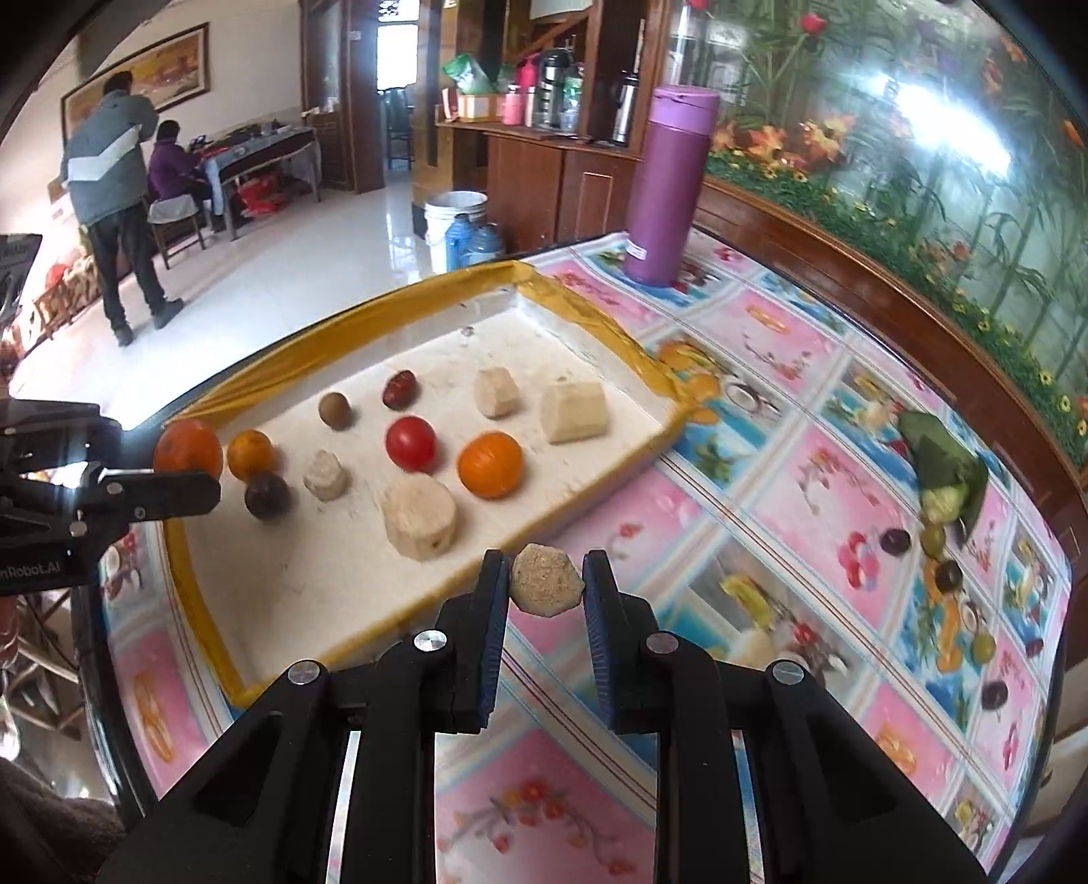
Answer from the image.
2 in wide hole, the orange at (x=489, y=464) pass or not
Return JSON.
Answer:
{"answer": true}
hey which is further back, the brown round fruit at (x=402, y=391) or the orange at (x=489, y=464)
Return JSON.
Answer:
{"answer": "brown round fruit"}
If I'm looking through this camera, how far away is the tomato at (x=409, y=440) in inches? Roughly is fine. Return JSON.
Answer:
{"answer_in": 9}
